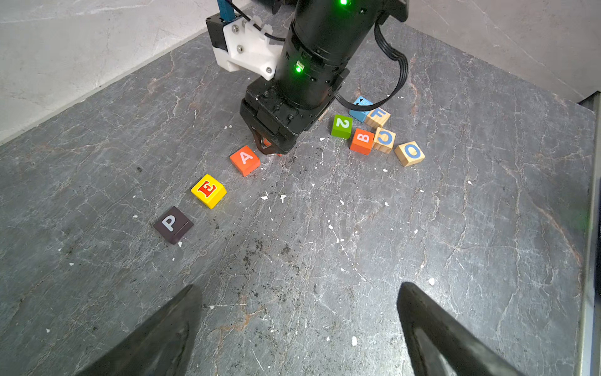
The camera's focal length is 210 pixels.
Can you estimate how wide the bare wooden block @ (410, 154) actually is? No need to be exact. Around 3 centimeters.
